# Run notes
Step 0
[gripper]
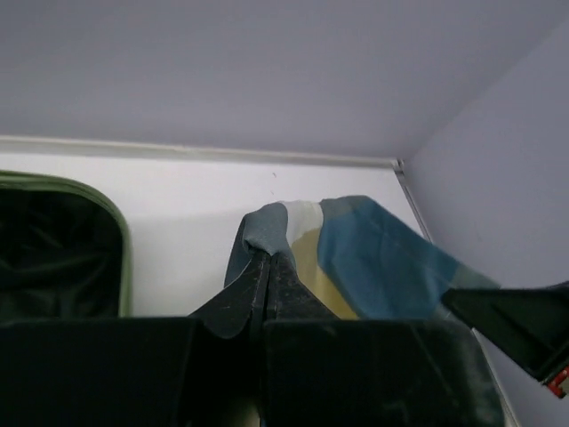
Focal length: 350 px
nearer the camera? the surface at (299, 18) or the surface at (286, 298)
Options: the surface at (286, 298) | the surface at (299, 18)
the surface at (286, 298)
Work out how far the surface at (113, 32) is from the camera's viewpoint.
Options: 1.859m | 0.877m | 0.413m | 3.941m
0.413m
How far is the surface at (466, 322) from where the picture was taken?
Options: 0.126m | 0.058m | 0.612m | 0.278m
0.278m
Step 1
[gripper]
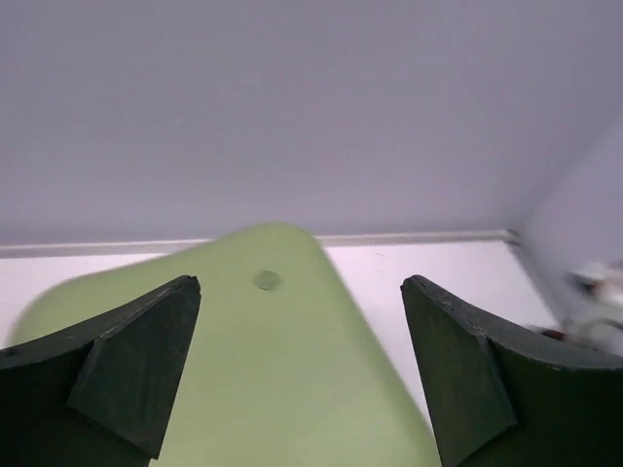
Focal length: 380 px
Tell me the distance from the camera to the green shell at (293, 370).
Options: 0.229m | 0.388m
0.388m
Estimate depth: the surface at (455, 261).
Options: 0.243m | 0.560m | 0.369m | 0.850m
0.850m
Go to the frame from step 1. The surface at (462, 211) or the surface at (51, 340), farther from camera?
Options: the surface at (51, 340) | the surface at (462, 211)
the surface at (462, 211)
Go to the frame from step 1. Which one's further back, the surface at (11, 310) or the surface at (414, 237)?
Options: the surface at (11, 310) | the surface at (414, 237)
the surface at (414, 237)
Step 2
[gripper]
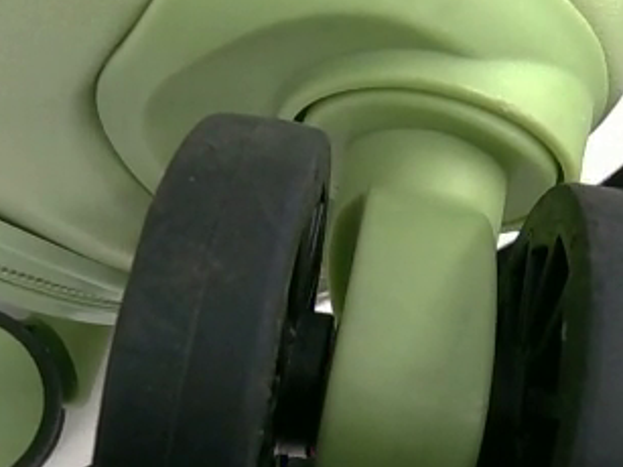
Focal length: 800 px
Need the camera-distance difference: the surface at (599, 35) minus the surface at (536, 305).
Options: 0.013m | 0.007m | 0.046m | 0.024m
0.024m
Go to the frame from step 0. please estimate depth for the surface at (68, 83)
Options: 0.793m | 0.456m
0.456m
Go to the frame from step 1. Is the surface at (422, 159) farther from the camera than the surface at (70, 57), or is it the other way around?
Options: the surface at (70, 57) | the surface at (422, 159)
the surface at (422, 159)
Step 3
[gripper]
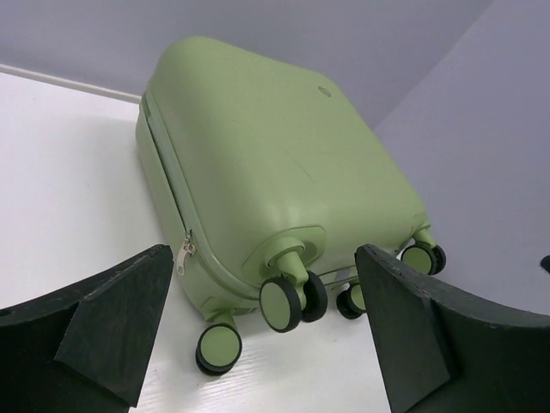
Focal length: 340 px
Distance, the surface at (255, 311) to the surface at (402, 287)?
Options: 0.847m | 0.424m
0.424m
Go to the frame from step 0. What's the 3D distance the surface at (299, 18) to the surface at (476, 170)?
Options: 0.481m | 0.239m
0.481m
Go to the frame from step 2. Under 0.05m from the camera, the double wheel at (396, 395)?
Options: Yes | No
No
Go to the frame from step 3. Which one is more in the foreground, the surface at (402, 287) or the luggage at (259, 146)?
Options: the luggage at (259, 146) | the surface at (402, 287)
the surface at (402, 287)
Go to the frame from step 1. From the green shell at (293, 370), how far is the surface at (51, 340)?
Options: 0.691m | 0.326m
0.326m
